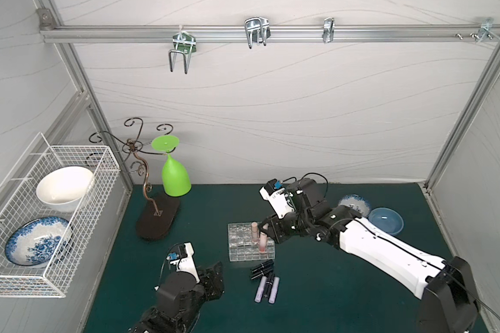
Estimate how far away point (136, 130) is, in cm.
94.1
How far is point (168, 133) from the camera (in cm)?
91.5
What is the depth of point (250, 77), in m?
0.946
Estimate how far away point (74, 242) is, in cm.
63.6
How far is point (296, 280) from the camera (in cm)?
96.2
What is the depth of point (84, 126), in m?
0.990
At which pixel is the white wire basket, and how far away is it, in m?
(29, 236), 0.648 m
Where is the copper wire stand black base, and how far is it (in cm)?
(154, 220), 111.1 cm
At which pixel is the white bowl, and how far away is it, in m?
(63, 193), 0.747 m
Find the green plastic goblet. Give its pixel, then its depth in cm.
(176, 182), 93.6 cm
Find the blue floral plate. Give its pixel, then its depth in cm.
(36, 241), 65.6 cm
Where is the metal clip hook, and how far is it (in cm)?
(328, 32), 79.8 cm
